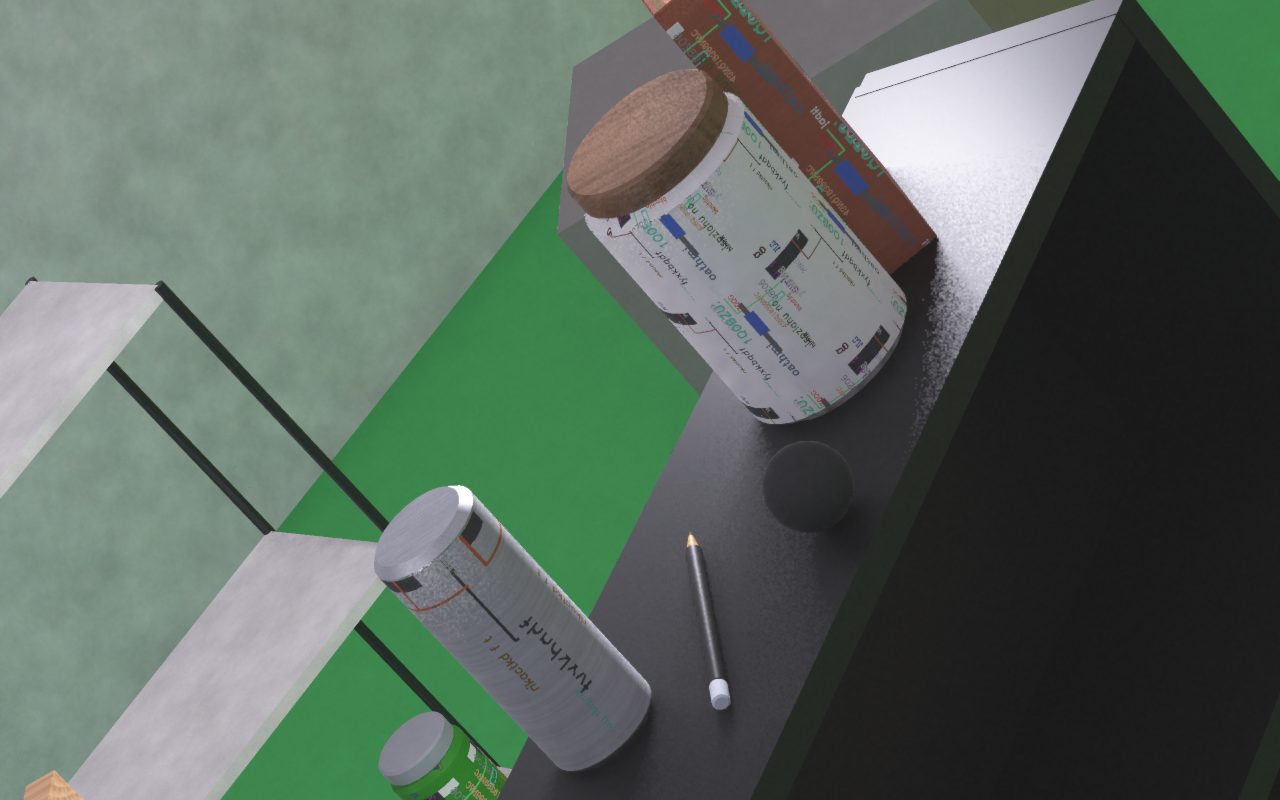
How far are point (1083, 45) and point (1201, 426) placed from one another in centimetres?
27.5

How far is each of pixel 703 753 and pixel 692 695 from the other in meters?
0.046

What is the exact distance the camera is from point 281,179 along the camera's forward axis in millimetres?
5864

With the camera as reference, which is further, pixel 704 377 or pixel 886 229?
pixel 704 377

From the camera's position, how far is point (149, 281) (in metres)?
5.773

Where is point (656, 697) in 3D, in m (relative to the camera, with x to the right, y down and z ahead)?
(0.007, 0.128, 2.242)

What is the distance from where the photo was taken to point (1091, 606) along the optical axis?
8.405 ft

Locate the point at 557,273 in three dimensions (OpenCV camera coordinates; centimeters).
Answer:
(-9.4, -14.3, 588.7)

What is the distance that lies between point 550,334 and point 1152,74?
336.3cm

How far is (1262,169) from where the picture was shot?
247.9cm

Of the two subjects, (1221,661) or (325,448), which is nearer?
(1221,661)

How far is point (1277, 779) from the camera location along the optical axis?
8.747ft

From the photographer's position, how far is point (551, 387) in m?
5.692

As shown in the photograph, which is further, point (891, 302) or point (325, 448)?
point (325, 448)

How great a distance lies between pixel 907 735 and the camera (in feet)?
8.088

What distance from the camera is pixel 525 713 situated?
2213 mm

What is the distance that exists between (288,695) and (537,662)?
1.481 meters

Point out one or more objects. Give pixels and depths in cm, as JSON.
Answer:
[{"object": "can", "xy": [513, 628], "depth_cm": 218.8}]
